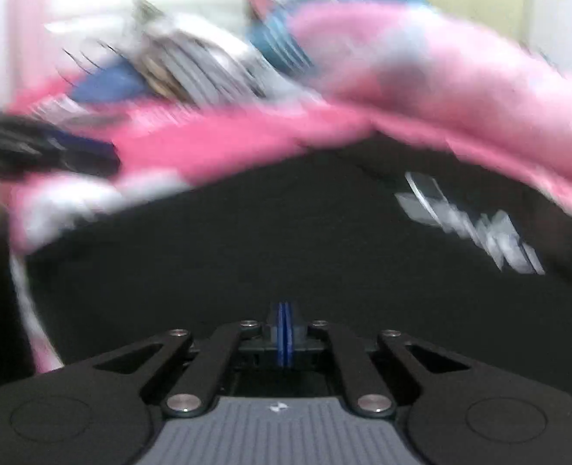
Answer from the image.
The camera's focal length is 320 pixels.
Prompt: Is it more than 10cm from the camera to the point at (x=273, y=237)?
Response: Yep.

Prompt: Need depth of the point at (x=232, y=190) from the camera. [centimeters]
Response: 30.0cm.

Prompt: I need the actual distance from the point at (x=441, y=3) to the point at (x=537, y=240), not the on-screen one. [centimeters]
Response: 166.7cm.

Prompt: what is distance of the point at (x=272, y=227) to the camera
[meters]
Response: 0.258m.

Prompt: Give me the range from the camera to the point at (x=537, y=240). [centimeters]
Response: 27.5cm.

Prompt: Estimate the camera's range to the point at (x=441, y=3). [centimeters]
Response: 125.9cm.

